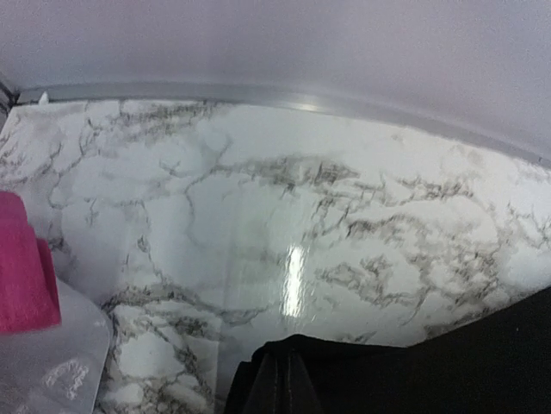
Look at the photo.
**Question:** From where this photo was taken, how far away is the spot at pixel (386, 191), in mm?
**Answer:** 263

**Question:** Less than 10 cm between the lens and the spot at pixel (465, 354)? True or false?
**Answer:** false

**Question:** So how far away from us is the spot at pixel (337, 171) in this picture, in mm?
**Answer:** 263

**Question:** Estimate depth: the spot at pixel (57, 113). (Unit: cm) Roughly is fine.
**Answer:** 26

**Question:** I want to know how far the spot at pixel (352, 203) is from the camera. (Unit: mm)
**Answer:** 256

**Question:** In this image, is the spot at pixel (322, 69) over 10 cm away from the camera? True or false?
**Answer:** true

